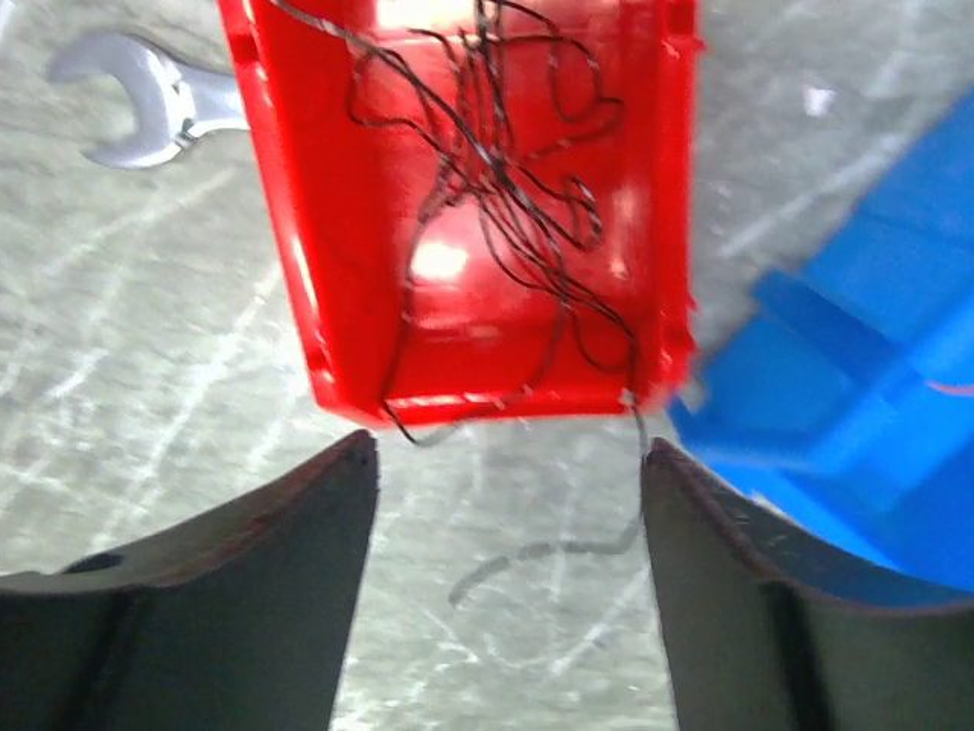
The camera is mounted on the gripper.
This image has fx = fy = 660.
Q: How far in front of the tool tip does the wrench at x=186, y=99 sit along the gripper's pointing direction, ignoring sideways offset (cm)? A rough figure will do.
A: 15 centimetres.
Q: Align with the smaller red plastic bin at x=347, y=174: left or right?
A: Left.
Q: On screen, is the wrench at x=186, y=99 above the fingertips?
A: Yes.
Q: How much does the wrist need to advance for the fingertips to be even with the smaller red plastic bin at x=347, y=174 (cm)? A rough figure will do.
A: 11 centimetres.
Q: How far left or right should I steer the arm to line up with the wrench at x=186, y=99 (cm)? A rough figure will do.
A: 13 centimetres left.
